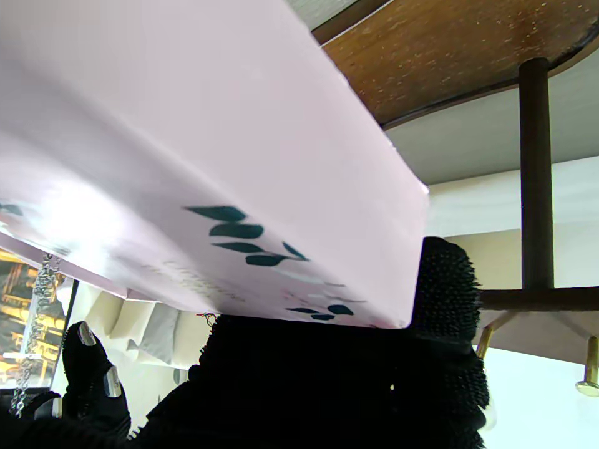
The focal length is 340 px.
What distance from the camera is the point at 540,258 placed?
19.5 cm

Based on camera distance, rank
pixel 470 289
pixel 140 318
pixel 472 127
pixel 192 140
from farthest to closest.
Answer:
1. pixel 140 318
2. pixel 472 127
3. pixel 470 289
4. pixel 192 140

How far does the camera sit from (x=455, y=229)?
1.462 ft

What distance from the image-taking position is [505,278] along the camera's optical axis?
0.397 meters

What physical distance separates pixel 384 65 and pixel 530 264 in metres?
0.153

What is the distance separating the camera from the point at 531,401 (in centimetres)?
34.9

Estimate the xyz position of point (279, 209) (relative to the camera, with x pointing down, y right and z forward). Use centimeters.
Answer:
(-0.3, -0.4, 5.9)

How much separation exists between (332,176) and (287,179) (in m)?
0.012

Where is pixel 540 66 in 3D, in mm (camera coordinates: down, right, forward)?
(-94, 142, 228)

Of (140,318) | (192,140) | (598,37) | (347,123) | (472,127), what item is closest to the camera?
(192,140)

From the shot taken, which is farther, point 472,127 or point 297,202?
point 472,127

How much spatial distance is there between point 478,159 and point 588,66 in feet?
0.498

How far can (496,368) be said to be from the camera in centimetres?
37.0

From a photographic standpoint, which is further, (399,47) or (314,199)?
(399,47)

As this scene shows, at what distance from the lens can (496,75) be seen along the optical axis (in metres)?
0.250

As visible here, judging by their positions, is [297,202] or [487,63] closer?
[297,202]

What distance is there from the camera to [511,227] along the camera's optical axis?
0.412 meters

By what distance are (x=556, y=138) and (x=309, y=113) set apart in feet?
1.226

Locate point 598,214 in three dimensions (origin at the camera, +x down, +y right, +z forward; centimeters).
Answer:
(-0.9, 28.5, 36.9)

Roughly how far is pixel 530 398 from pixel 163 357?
1.918ft

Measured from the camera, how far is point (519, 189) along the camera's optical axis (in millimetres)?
419

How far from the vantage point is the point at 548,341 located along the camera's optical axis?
0.196 m
